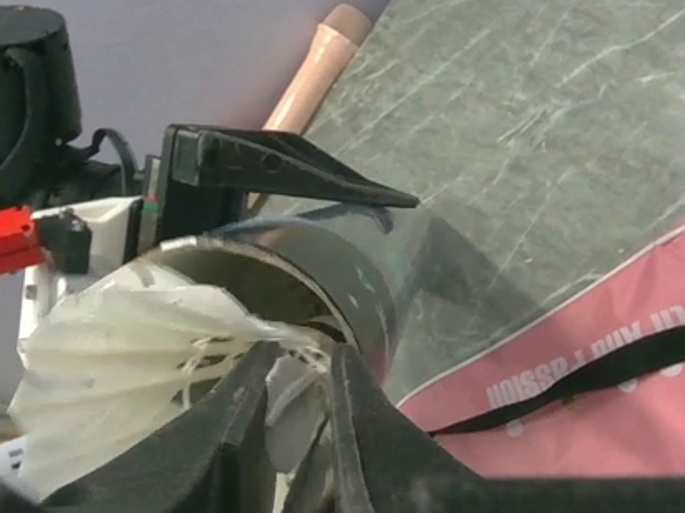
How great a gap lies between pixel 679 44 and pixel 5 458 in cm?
49.6

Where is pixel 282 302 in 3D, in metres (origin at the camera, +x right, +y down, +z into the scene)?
(-0.020, 0.015, 0.234)

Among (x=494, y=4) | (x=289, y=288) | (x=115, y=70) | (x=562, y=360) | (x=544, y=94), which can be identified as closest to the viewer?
(x=289, y=288)

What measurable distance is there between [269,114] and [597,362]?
44.6 centimetres

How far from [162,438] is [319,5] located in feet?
2.16

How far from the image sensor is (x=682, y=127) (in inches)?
17.15

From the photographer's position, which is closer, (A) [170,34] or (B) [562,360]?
(B) [562,360]

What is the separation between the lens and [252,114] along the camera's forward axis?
0.73 meters

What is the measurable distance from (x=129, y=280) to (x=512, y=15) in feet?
1.46

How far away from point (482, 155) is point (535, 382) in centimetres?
18.5

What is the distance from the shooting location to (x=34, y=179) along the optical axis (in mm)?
333

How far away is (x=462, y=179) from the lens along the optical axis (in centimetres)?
54.5

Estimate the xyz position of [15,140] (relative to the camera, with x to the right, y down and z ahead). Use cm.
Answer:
(-14.7, -5.2, 32.2)

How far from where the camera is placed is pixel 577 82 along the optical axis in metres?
0.50

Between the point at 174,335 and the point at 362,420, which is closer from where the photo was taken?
the point at 362,420

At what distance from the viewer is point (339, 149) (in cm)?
66.2

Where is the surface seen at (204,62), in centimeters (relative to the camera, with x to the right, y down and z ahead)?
(-12.9, -18.1, 67.4)

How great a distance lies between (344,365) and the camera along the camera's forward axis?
0.12 metres

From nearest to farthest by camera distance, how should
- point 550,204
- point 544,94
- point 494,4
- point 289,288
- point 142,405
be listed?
point 142,405, point 289,288, point 550,204, point 544,94, point 494,4

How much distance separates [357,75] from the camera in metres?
0.68

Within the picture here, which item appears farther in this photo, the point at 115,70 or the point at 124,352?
the point at 115,70

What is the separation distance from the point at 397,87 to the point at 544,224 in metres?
0.21

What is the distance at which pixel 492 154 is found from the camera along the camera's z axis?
0.53m
